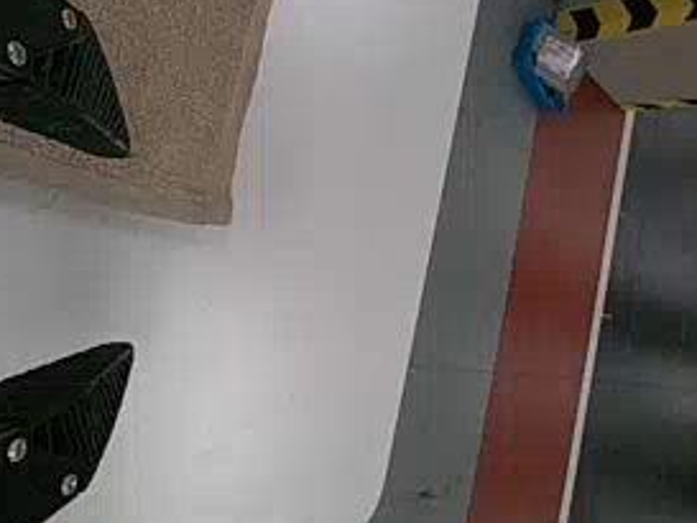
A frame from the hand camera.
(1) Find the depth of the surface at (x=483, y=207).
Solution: about 6.3 feet
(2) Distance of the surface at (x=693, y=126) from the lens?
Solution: about 11.7 feet
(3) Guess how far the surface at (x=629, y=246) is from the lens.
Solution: about 9.6 feet
